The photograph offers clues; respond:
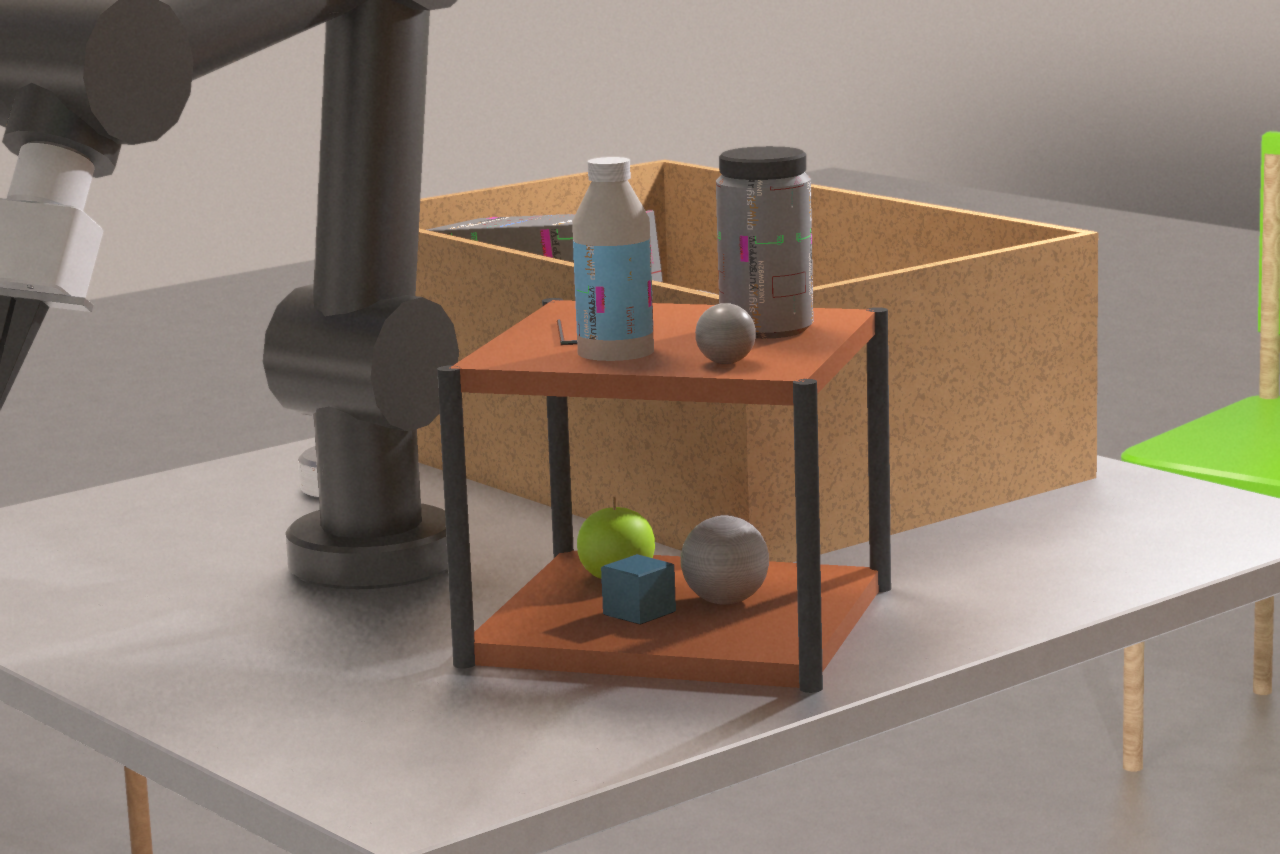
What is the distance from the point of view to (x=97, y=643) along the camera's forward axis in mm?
2145

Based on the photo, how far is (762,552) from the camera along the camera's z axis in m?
2.107

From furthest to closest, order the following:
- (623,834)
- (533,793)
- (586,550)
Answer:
(623,834) → (586,550) → (533,793)

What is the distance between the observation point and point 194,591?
2.263m

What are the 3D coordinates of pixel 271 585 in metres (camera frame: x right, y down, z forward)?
(-0.296, 0.127, 2.272)

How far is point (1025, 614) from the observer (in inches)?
84.09

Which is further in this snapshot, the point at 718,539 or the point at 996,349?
the point at 996,349

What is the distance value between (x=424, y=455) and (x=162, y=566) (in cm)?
35.3

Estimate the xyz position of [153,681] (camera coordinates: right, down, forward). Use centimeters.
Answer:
(-35.4, 18.5, 205.7)

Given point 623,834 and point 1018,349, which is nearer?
point 1018,349

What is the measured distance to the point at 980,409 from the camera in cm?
238.7

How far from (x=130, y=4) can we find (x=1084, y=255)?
0.876 meters

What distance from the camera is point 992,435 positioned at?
7.878 feet

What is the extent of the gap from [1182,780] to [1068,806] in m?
0.189

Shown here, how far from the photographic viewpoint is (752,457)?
2.236 m

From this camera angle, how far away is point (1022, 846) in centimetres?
373.8

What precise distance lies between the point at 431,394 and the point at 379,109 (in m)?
0.231
